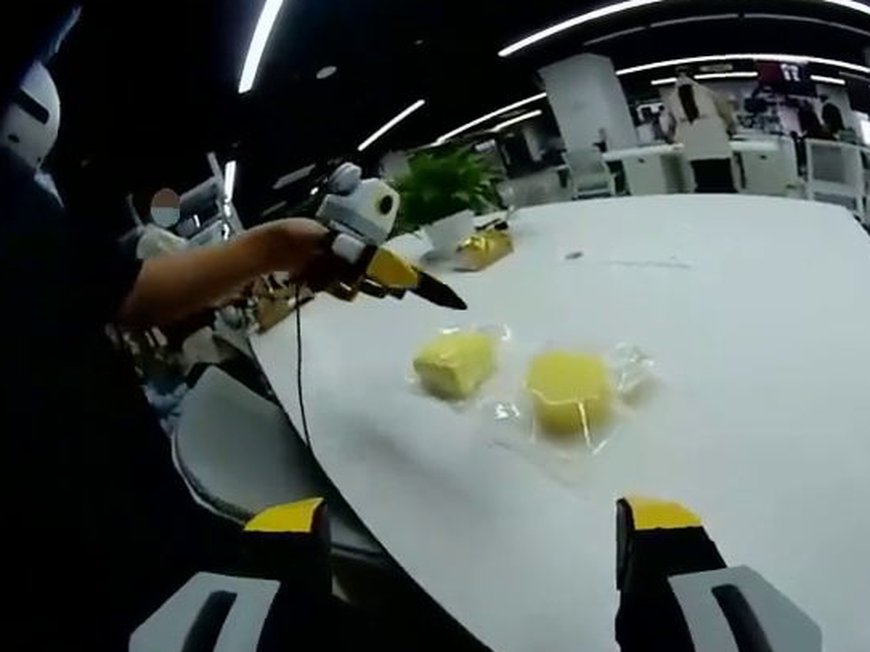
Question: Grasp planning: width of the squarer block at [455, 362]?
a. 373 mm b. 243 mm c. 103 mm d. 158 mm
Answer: c.

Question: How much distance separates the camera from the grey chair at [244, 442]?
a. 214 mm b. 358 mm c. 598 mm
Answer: b.

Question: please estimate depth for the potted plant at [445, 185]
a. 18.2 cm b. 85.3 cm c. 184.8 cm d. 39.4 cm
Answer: b.

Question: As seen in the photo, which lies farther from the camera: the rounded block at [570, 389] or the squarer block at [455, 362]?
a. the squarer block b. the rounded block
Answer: a.

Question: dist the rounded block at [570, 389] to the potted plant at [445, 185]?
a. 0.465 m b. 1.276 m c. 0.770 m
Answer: c.

